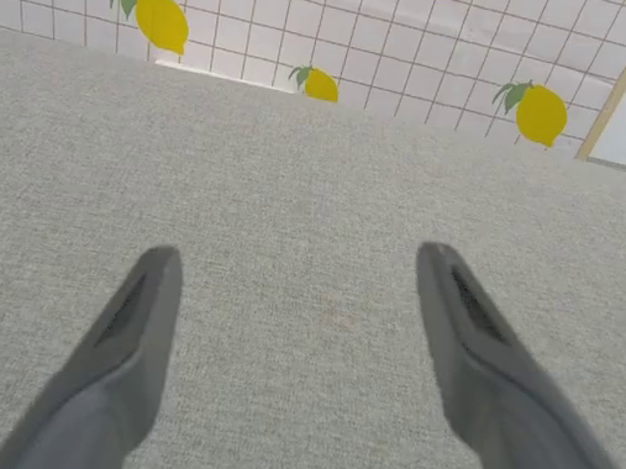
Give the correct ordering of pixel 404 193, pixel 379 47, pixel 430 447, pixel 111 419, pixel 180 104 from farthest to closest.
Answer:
pixel 379 47 > pixel 180 104 > pixel 404 193 > pixel 430 447 > pixel 111 419

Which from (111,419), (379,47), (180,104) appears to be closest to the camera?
(111,419)

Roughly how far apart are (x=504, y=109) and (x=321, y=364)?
79.6cm

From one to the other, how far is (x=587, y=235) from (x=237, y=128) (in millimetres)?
199

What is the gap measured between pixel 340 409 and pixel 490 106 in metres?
0.801

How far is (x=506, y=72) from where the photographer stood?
88.5 cm

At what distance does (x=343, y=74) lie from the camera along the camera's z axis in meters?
0.902

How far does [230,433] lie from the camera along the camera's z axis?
18.6cm

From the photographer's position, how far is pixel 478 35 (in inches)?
33.73

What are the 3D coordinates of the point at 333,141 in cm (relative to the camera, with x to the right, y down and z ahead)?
(1.2, -5.6, 35.6)

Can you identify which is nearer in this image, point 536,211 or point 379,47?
point 536,211

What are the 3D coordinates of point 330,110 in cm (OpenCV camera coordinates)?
(1.1, -8.4, 40.4)

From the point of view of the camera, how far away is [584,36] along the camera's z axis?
84.9 cm

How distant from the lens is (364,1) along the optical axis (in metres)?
0.837

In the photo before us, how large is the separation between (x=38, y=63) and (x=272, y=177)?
6.98 inches

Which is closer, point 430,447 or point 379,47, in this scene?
point 430,447

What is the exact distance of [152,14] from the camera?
2.827 feet

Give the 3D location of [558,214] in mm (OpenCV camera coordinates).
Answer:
(136, -12, 345)

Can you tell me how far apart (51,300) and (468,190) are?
22.8cm

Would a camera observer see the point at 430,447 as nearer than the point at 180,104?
Yes

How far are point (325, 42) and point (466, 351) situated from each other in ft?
2.771

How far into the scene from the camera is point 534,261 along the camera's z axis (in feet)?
0.974

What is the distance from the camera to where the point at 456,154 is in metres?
0.385
